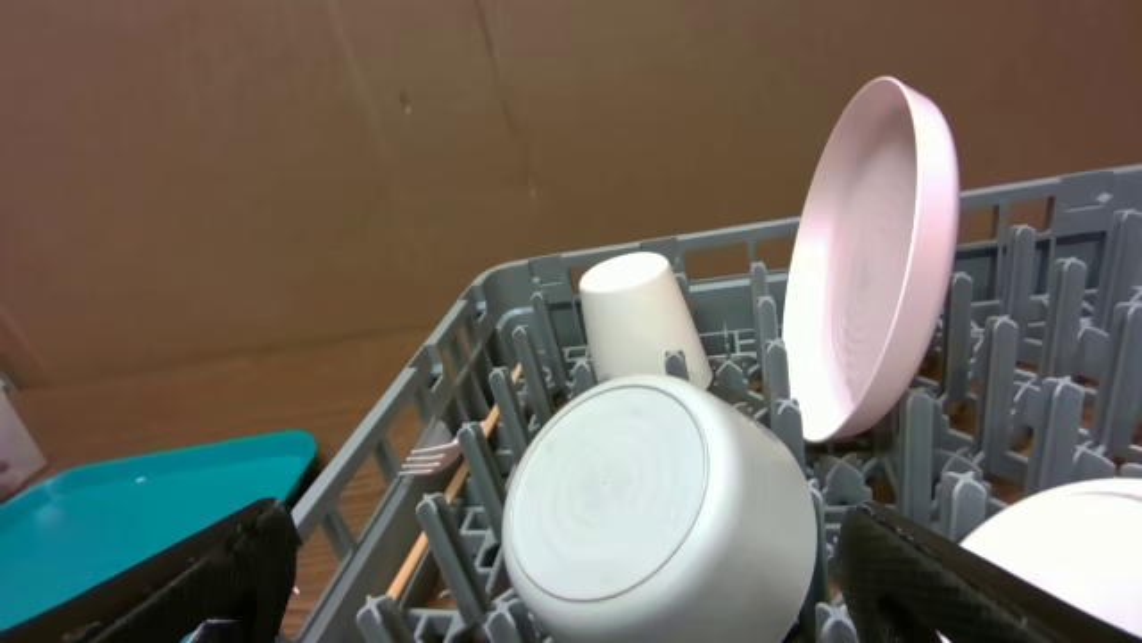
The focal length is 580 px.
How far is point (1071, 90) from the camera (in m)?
0.49
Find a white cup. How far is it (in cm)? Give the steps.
Location: (636, 313)
Edges: (589, 342), (690, 313)
Apparent size = √((690 − 589)² + (342 − 313)²) = 105 px
True size ≈ 6.4 cm
Distance = focal length × true size ÷ apparent size = 580 × 6.4 ÷ 105 = 35.4 cm
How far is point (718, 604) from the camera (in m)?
0.17
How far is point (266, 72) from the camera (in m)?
0.59
